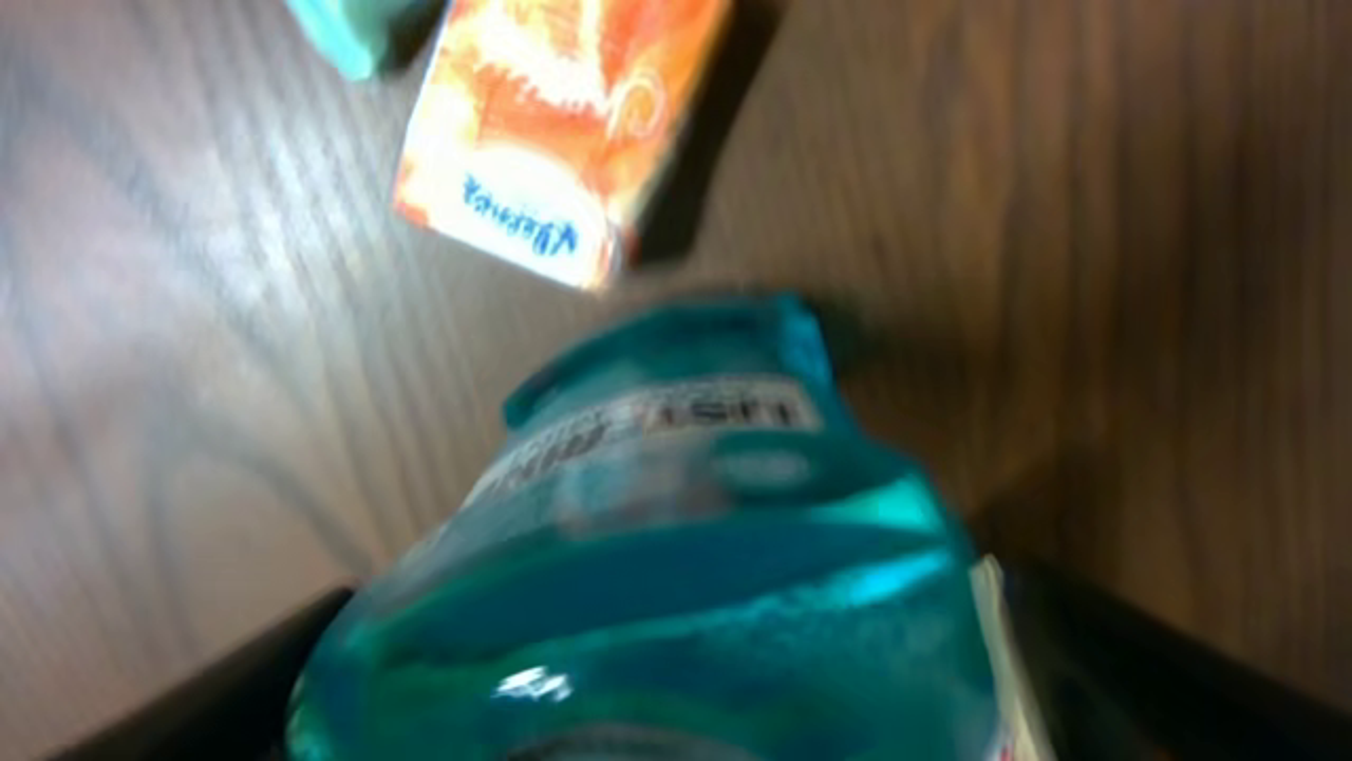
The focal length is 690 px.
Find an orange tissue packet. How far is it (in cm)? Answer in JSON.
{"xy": [560, 85], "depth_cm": 14.2}
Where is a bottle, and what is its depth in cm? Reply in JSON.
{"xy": [683, 595], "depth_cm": 6.2}
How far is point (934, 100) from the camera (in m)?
0.168
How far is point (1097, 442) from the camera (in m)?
0.193
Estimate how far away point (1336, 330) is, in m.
0.183
